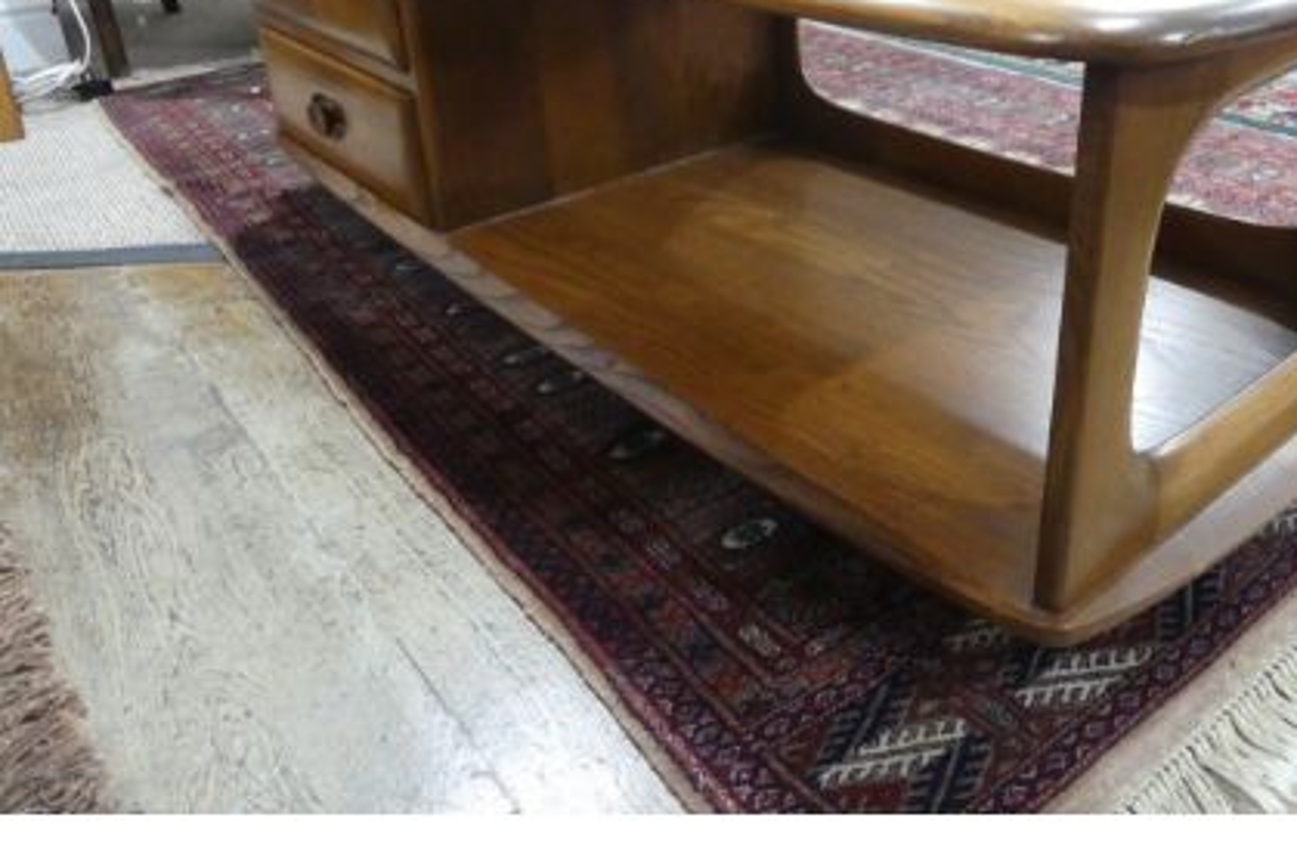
closer to camera: the lower drawer at <348, 122> or the lower shelf?
The lower shelf
